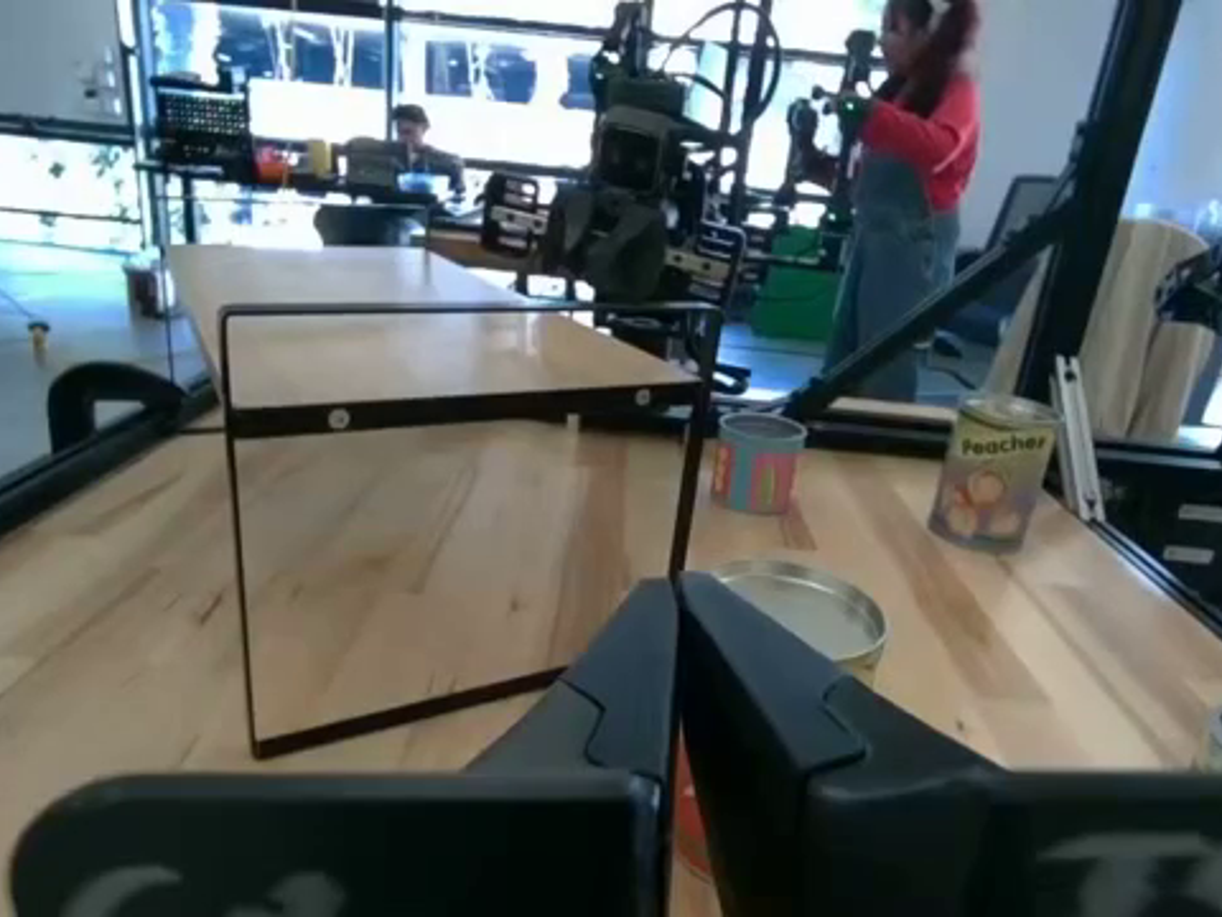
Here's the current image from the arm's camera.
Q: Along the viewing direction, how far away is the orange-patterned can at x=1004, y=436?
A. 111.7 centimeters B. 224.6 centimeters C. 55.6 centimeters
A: C
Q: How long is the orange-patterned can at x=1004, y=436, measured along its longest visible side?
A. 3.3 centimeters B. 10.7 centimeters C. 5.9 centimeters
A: B
